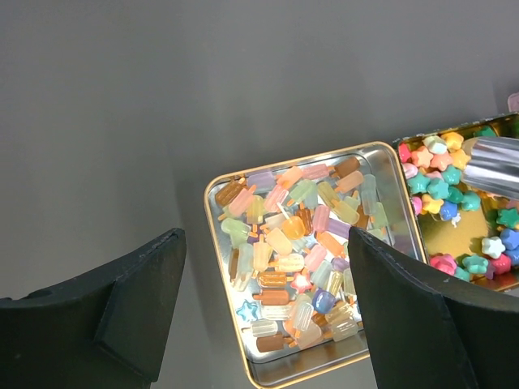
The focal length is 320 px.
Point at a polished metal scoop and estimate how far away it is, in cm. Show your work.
Pixel: (491, 172)
Endpoints: (490, 137), (490, 192)
Apparent size = 192 − 137 = 55 px
Physical size ≈ 5.7 cm
Depth = focal length × physical size ÷ apparent size = 320 × 5.7 ÷ 55 = 33.2 cm
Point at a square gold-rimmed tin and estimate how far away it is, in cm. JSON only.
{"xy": [281, 369], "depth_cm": 29.0}
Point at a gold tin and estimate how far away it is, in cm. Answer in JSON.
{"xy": [458, 241], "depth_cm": 34.9}
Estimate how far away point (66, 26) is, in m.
0.310
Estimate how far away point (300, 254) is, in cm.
31.8
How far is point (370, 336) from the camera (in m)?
0.116
